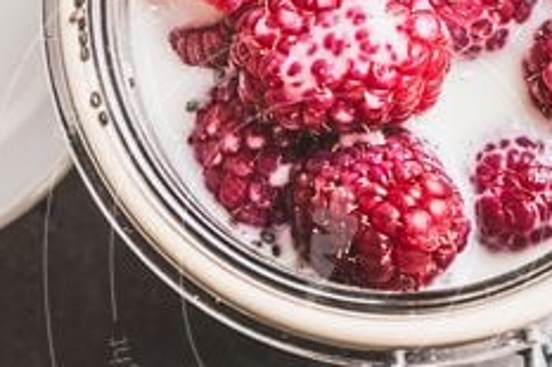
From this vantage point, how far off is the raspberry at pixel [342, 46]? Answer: About 25.9 cm
